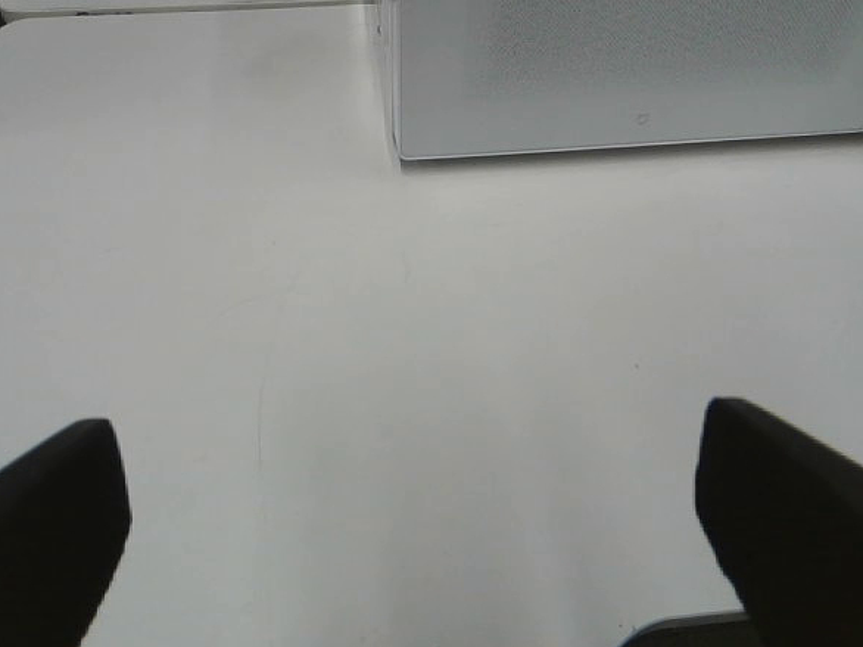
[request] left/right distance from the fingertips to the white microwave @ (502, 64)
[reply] The side offset from the fingertips to the white microwave @ (502, 64) works out to 65 millimeters to the right.
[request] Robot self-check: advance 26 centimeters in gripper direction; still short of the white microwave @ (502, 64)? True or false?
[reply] True
